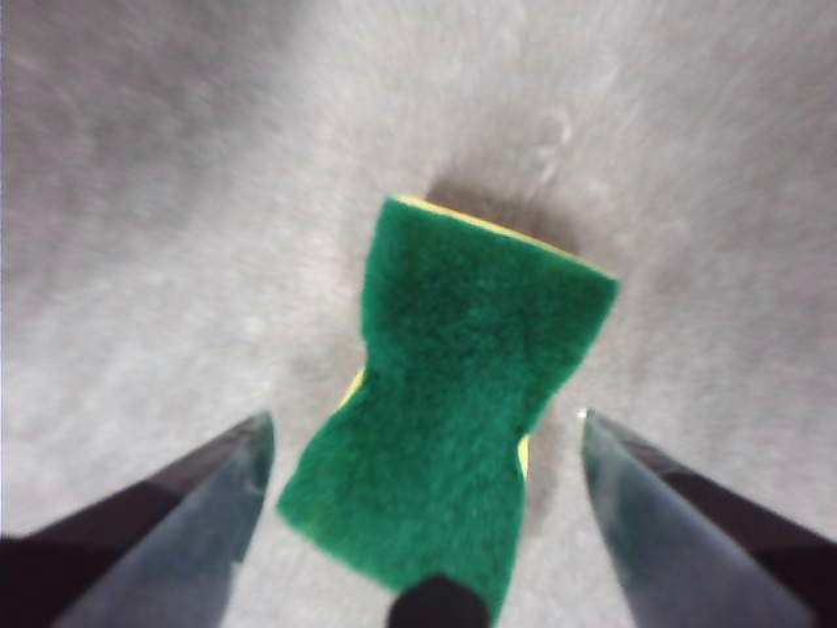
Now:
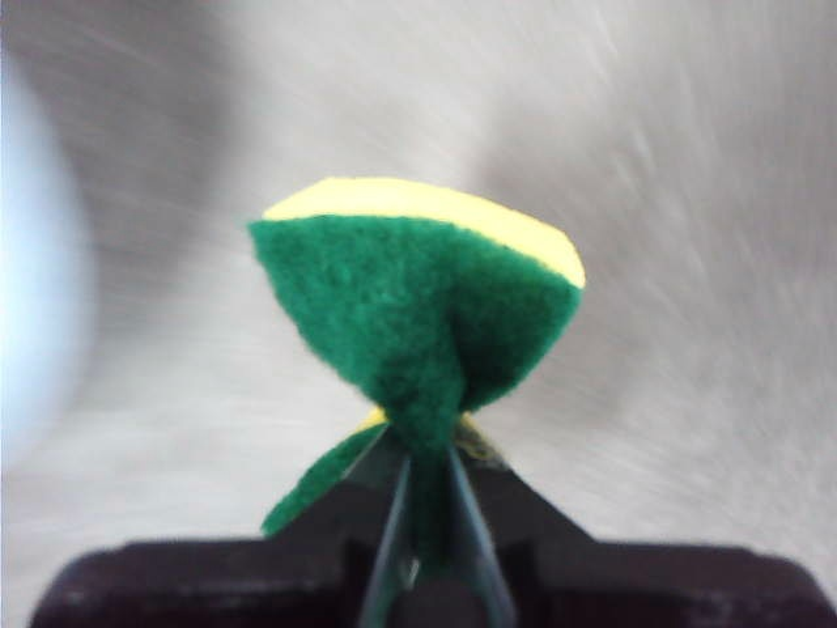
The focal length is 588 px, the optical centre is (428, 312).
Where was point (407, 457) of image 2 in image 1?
on the gripper
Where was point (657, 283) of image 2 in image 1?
hidden
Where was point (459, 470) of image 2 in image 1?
on the gripper
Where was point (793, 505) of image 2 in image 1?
hidden
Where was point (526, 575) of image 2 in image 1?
on the gripper
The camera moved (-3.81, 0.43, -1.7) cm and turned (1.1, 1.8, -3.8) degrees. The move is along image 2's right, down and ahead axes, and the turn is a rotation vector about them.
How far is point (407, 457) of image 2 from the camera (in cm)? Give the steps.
In image 1: it moves with the camera, so can't triangulate
Depth by eye ≈ 10.6 cm
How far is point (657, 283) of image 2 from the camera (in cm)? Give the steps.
In image 1: hidden, so can't triangulate
Depth by eye ≈ 20.2 cm
